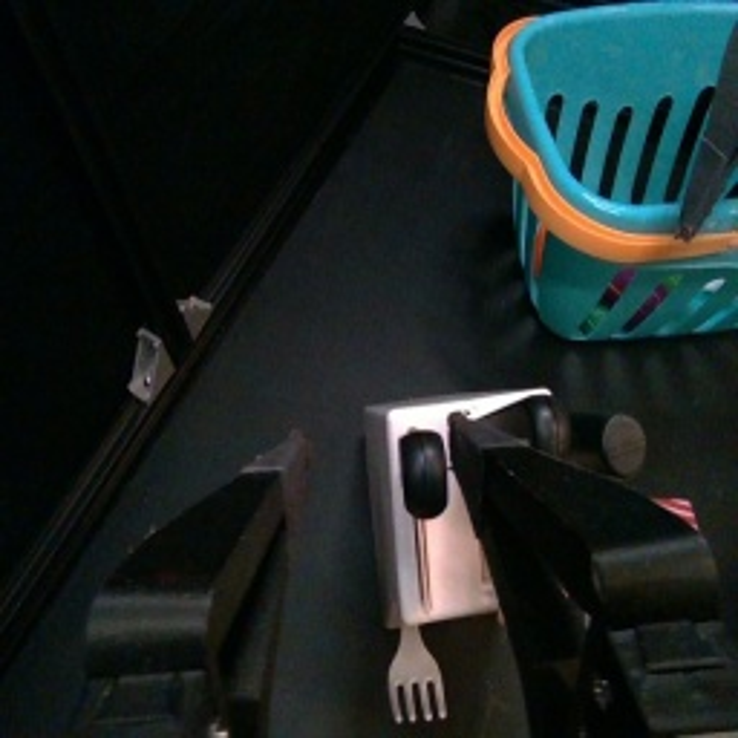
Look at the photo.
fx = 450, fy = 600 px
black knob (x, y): [433, 494]
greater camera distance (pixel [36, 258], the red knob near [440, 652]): red knob not found
